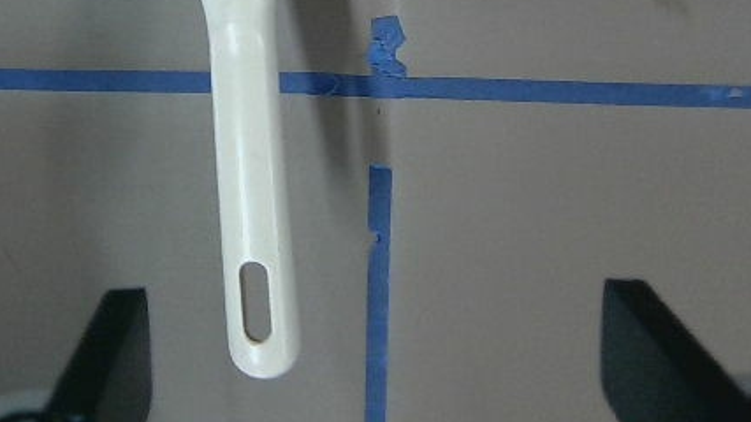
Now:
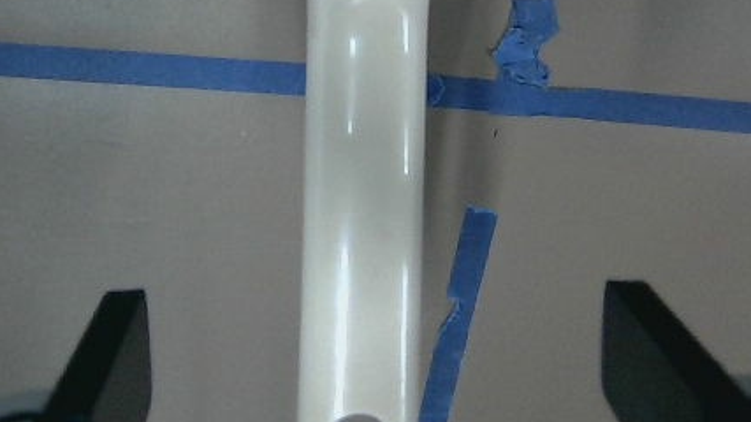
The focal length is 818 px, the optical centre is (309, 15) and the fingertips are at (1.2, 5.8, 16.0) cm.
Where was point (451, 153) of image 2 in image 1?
[352, 127]
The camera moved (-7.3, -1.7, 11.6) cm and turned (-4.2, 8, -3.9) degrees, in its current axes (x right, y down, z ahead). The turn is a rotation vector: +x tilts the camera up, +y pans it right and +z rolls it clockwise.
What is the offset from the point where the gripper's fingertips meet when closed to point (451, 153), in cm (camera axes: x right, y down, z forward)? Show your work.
Match in image 1: (352, 127)
Lens distortion: small
With the camera's turn undone = (352, 127) rotated by (4.2, -8, 3.9) degrees = (232, 65)
Shift in x = 232 − 451 = -219 px
Pixels from centre = 232 − 309 = -77 px
Depth = (focal length × move right − pixels from centre × move ahead) ÷ shift = (818 × (-7.3) − (-77) × 11.6) ÷ (-219) = (-5971.4 − (-893.2)) ÷ (-219) = -5078.2 ÷ (-219) = 23.2 cm
Right of the camera = (x − centre x) × depth ÷ focal length = (451 − 309) × 23.2 ÷ 818 = 4.0 cm
Down from the camera = (y − centre y) × depth ÷ focal length = (153 − 15) × 23.2 ÷ 818 = 3.9 cm
From the fingertips = (right, down, depth) − fingertips = (4.0, 3.9, 23.2) − (1.2, 5.8, 16.0) = (2.8, -1.9, 7.2) cm
Between the fingers? no
